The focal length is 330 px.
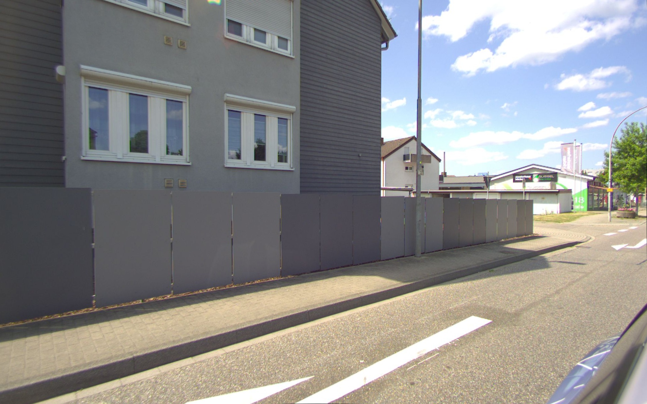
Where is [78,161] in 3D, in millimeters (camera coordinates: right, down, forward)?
(-3978, -584, 5532)

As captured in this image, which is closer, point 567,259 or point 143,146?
point 143,146

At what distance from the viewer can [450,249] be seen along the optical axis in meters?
9.26

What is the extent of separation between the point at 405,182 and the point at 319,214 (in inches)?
1807

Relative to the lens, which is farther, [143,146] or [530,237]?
[530,237]

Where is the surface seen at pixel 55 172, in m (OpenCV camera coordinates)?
(-4.99, -0.47, 6.32)

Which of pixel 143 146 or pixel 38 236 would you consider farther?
pixel 143 146

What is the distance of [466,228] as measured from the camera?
10087mm

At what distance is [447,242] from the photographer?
9406 millimetres

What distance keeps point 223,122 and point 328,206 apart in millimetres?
2824

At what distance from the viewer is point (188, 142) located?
6661 millimetres

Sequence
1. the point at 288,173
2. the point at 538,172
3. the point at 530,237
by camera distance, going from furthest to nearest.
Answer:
1. the point at 538,172
2. the point at 530,237
3. the point at 288,173

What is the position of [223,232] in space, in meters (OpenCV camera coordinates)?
(-1.47, 0.51, 5.13)

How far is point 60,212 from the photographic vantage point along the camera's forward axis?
151 inches

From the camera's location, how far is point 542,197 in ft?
112

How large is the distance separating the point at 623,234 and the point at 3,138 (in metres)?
21.5

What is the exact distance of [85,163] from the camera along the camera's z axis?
5586mm

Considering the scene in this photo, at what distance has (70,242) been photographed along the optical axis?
3.90 meters

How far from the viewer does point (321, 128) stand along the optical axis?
10.3 meters

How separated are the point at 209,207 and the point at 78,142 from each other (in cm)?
263

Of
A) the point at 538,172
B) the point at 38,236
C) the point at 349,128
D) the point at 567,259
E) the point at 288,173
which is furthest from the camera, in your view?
the point at 538,172

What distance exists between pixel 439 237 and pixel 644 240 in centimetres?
988

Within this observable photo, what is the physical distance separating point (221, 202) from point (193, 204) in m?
0.42
